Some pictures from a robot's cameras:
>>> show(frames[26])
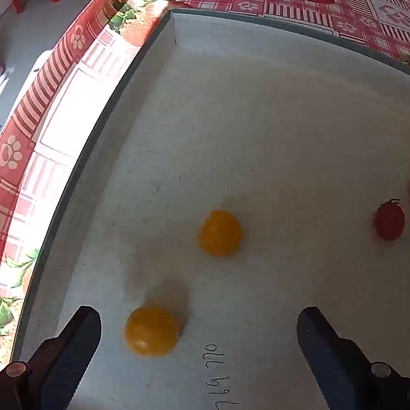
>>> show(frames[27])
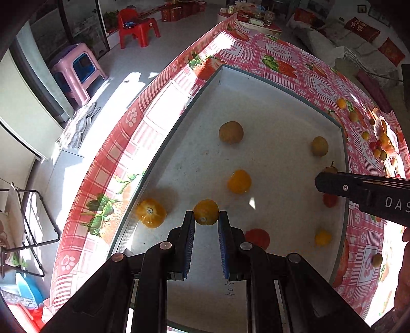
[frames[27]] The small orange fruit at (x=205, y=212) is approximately 0.019 metres in width.
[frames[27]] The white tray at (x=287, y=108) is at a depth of 0.198 metres.
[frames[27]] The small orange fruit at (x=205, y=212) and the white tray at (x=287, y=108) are 0.195 metres apart.
